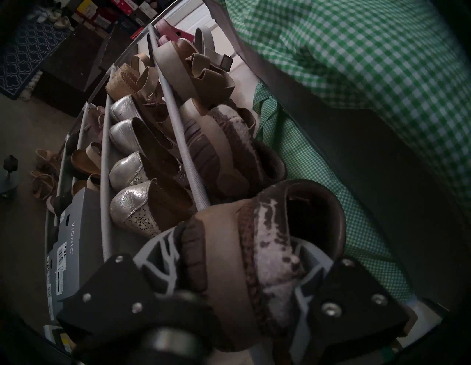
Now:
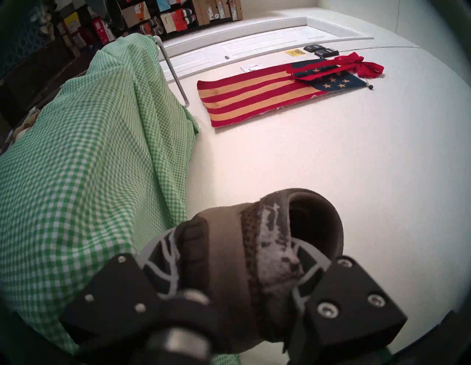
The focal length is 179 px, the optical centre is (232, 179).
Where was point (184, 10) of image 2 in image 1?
out of view
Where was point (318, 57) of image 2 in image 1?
out of view
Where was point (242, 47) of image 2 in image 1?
out of view
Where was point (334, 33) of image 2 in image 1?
out of view
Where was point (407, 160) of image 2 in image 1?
out of view
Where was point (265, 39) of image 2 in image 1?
out of view
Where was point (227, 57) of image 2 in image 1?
out of view
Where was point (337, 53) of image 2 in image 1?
out of view
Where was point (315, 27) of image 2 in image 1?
out of view
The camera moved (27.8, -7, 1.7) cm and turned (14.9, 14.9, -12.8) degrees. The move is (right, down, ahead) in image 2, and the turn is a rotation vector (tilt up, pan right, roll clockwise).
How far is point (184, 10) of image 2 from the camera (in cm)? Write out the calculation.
Match in image 1: out of view, so can't triangulate
Depth ≈ 149.5 cm
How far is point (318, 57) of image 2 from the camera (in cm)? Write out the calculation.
Match in image 1: out of view, so can't triangulate
Depth ≈ 91.2 cm
